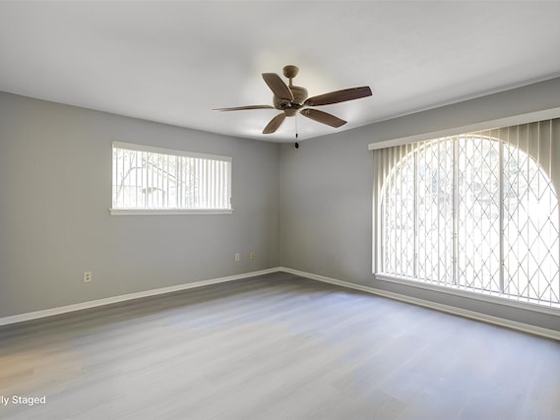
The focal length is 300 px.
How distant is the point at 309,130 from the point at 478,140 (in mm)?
2117

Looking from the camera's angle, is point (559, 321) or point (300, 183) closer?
point (559, 321)

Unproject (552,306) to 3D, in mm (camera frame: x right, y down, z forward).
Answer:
(2459, 872, 2787)

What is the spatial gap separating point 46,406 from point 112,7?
7.81 feet

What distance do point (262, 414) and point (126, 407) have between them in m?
0.80

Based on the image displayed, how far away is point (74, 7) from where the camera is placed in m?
1.72

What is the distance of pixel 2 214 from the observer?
9.64 feet

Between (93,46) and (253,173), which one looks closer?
(93,46)

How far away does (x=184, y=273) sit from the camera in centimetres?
430

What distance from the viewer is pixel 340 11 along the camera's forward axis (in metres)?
1.80

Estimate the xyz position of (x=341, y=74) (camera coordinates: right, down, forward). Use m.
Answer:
(0.53, -1.18, 2.62)

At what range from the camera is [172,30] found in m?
1.96

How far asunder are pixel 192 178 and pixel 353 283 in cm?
285

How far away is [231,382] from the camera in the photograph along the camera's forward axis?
2.01 m

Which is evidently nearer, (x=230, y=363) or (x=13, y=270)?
(x=230, y=363)

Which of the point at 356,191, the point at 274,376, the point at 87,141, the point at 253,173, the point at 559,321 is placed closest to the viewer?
the point at 274,376

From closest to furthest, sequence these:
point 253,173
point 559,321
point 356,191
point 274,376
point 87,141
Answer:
point 274,376, point 559,321, point 87,141, point 356,191, point 253,173

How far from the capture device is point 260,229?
5284 millimetres

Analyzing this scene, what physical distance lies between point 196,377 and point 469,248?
3.03 m

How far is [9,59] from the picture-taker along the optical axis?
91.0 inches

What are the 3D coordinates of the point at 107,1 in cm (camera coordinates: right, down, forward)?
(-98, -119, 168)

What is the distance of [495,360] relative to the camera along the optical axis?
7.75ft

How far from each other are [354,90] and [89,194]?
316cm
